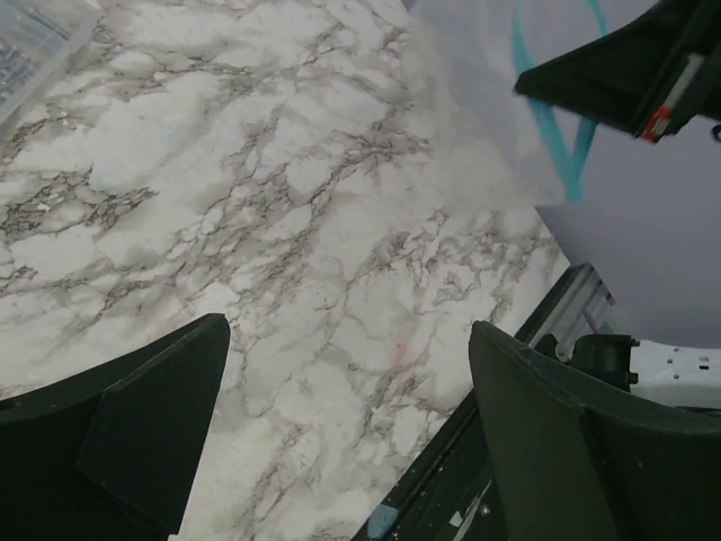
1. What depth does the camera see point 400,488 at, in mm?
462
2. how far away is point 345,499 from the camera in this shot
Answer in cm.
42.3
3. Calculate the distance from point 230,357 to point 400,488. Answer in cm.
22.7
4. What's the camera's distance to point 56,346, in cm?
33.7
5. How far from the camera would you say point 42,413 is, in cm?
7.0
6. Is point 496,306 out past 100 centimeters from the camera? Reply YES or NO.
NO.
